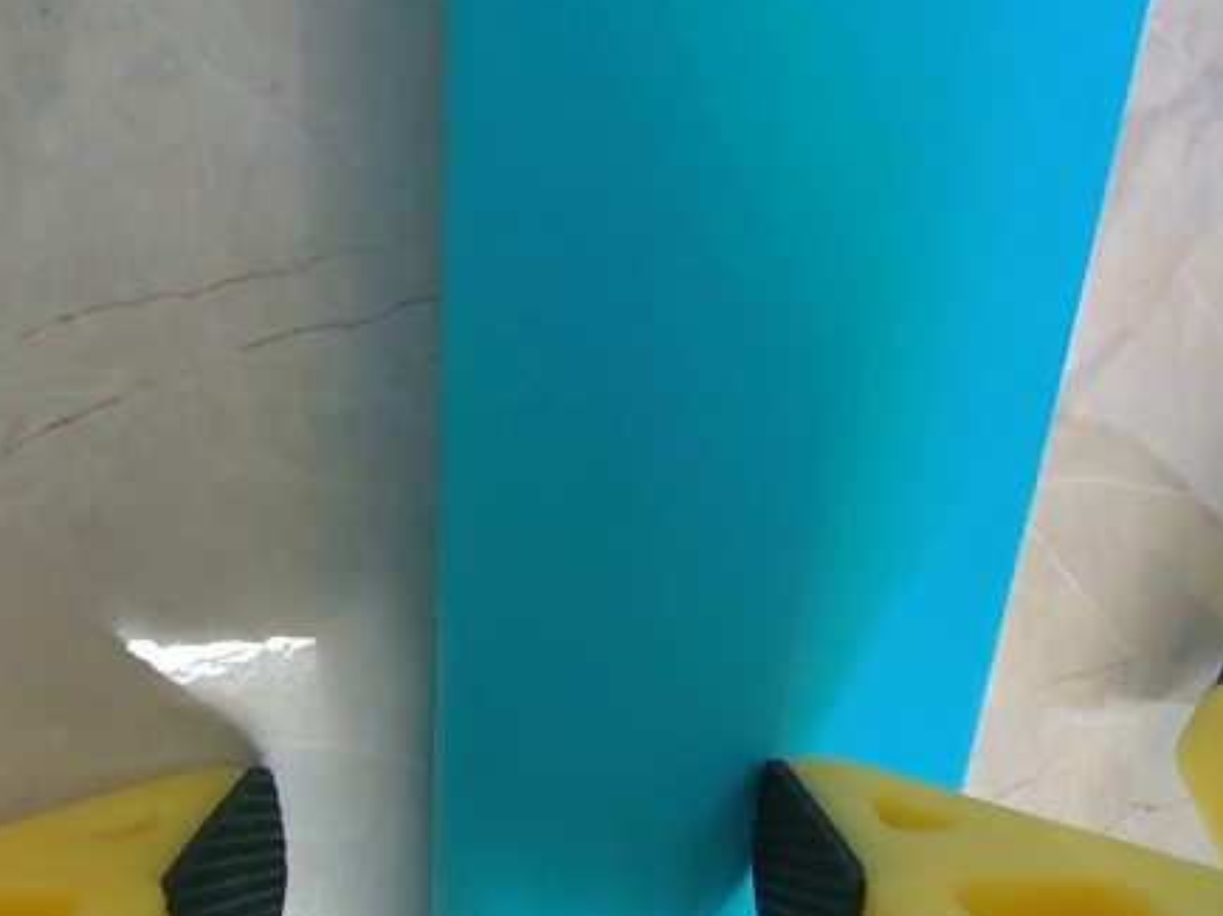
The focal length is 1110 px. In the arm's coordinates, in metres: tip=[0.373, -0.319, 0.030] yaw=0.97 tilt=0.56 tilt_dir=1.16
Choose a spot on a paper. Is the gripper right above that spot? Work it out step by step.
Paper: pixel (801, 280)
Going straight down, the gripper lands at: (472, 771)
Offset right in the image ≈ 0.032 m
Offset up in the image ≈ 0.040 m
Image right, in the arm's axes = (cos(yaw), sin(yaw)) = (cos(0.97), sin(0.97)) = (0.565, 0.825)
Image up, in the arm's axes = (-sin(yaw), cos(yaw)) = (-0.825, 0.565)
Move = offset right * image right + offset up * image up = 0.032 * (0.565, 0.825) + 0.040 * (-0.825, 0.565) = (-0.015, 0.049) m
Goal = tip + move = (0.373, -0.319) + (-0.015, 0.049) = (0.358, -0.270) m
Length of the move = sqrt((-0.015)^2 + 0.049^2) = 0.051 m
Lined up (within 0.02 m)? 0.051 >= 0.02, so no
